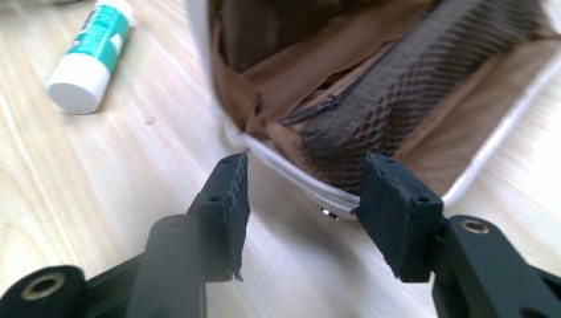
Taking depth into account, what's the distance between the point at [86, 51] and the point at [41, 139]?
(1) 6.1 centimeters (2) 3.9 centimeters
(1)
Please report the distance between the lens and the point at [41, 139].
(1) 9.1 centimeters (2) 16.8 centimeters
(2)
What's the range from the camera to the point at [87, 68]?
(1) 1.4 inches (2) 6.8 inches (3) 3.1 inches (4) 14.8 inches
(2)
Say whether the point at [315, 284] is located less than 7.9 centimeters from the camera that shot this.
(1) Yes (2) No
(2)
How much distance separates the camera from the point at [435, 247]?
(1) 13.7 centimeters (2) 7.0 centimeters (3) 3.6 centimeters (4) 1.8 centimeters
(2)
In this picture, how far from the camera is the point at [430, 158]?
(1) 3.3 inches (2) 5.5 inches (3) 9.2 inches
(2)
